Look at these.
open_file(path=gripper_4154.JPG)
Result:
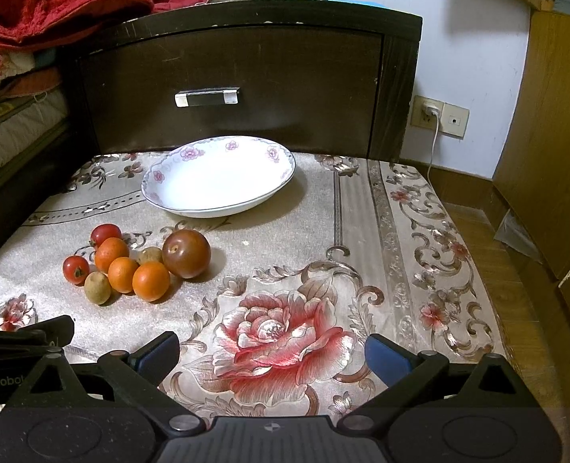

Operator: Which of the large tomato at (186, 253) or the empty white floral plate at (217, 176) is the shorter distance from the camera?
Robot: the large tomato
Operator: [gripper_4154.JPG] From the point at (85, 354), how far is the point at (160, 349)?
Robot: 14.8 cm
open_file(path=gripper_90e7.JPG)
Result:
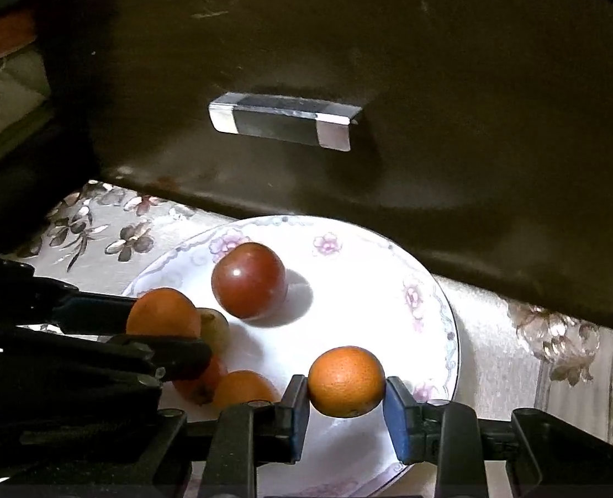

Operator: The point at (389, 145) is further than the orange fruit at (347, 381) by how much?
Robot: 8.7 cm
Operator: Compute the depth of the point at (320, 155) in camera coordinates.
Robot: 23.8 cm
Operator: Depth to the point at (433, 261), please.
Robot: 24.4 cm
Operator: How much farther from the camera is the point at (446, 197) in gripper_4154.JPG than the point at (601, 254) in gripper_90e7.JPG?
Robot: 64.9 cm
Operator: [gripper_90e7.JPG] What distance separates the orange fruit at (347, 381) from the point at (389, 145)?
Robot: 13.5 cm
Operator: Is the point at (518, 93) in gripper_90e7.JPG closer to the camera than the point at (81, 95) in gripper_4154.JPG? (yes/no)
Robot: yes
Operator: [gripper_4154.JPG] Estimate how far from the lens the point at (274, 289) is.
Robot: 23.7 cm
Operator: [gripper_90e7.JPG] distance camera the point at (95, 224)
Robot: 32.1 cm
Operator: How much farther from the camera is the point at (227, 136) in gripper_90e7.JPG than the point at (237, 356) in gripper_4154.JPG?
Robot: 7.3 cm
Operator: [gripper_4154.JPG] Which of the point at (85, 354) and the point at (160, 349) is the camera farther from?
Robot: the point at (85, 354)
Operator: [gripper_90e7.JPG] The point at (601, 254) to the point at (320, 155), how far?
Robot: 17.1 cm
